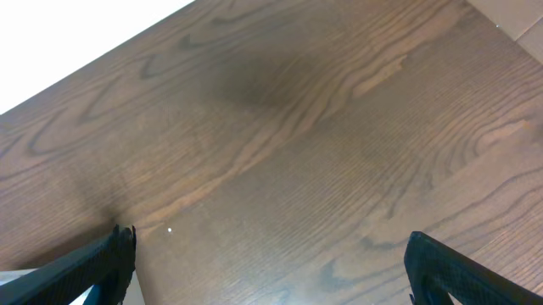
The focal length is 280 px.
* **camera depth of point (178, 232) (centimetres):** 42.2
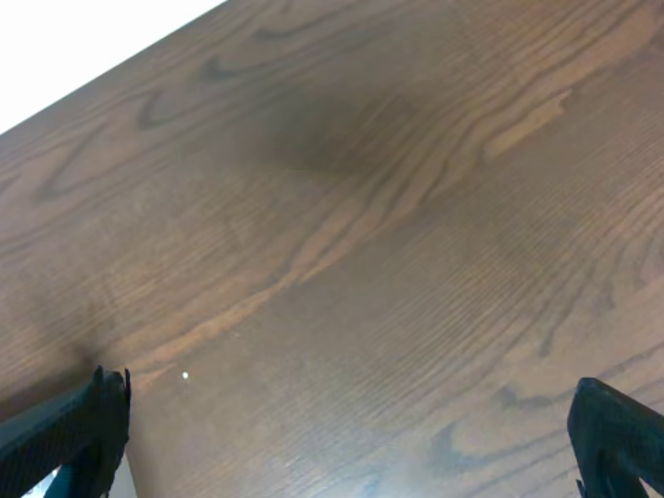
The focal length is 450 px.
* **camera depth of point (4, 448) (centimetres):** 6.9
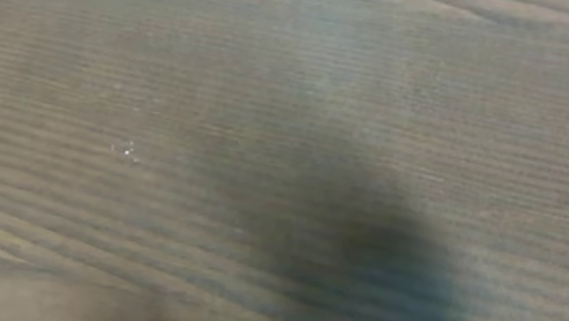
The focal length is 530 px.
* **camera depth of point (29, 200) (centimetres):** 21.1
